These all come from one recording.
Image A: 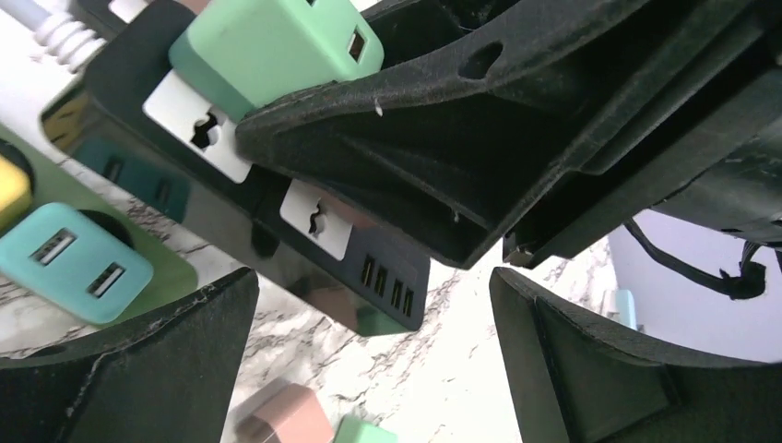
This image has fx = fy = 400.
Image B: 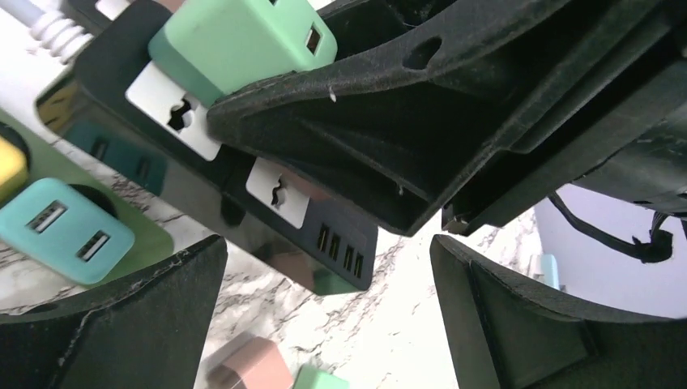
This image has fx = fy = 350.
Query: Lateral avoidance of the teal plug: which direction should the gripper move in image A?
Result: right
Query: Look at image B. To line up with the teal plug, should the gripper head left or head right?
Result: left
